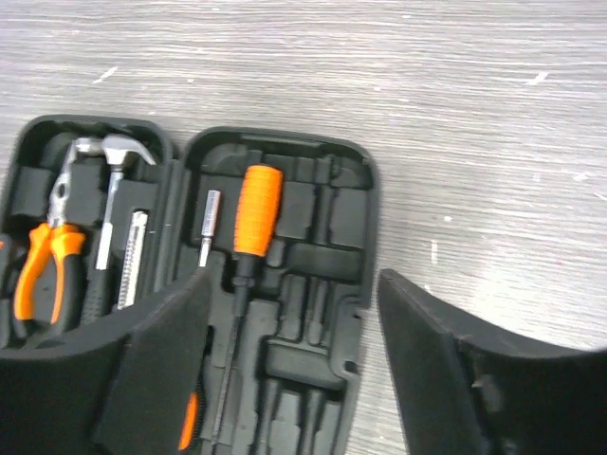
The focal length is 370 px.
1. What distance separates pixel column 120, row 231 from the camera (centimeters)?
27.9
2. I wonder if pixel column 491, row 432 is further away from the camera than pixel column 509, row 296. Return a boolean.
False
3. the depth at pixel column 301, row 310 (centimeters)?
24.7
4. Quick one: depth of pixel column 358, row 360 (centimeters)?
26.1
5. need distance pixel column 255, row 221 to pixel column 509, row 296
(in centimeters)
17.5
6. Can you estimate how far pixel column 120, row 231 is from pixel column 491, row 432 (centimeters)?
27.5
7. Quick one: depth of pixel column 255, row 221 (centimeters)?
25.1
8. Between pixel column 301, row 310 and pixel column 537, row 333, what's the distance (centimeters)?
15.4
